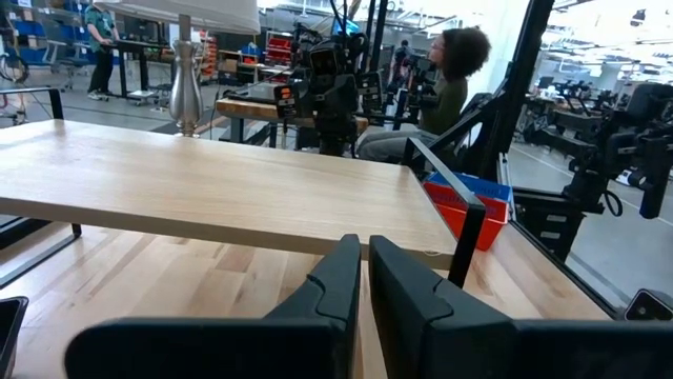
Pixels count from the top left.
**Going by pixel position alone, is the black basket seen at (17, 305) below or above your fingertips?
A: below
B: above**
A

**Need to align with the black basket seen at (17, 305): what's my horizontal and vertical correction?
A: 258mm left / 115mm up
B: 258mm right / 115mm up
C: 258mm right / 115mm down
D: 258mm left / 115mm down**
D

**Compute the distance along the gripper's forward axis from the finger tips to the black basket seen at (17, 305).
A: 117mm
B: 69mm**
A

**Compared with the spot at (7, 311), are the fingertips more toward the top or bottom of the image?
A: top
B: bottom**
A

